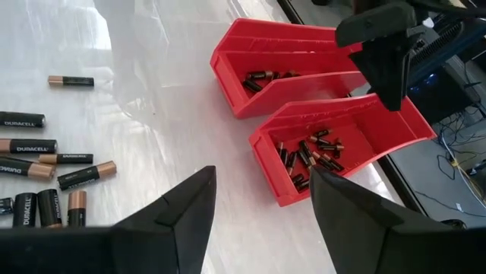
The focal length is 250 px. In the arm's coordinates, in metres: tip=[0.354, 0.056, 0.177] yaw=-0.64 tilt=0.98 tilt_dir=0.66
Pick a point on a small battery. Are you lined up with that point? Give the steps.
Small battery: pixel (26, 199)
Where the gripper would land if lowered straight down: (185, 242)
Error right in the picture ≈ -0.141 m
Error up in the picture ≈ 0.021 m
Picture right, in the arm's axes = (cos(yaw), sin(yaw)) = (cos(-0.64), sin(-0.64)) = (0.802, -0.597)
Picture up, in the arm's axes = (-sin(yaw), cos(yaw)) = (0.597, 0.802)
Move = error right × picture right + error up × picture up = -0.141 × (0.802, -0.597) + 0.021 × (0.597, 0.802) = (-0.101, 0.101) m
Goal = tip + move = (0.354, 0.056) + (-0.101, 0.101) = (0.253, 0.157) m
Length of the move = √((-0.101)² + 0.101²) = 0.143 m
Lined up (within 0.02 m)? 0.143 ≥ 0.02, so no
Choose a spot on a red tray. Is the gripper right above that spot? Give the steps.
Red tray: pixel (375, 132)
Where the gripper would land if lowered straight down: (185, 242)
Error right in the picture ≈ 0.329 m
Error up in the picture ≈ 0.211 m
Picture right, in the arm's axes = (cos(yaw), sin(yaw)) = (cos(-0.64), sin(-0.64)) = (0.802, -0.597)
Picture up, in the arm's axes = (-sin(yaw), cos(yaw)) = (0.597, 0.802)
Move = error right × picture right + error up × picture up = 0.329 × (0.802, -0.597) + 0.211 × (0.597, 0.802) = (0.390, -0.027) m
Goal = tip + move = (0.354, 0.056) + (0.390, -0.027) = (0.744, 0.029) m
Length of the move = √(0.390² + (-0.027)²) = 0.391 m
Lined up (within 0.02 m)? 0.391 ≥ 0.02, so no
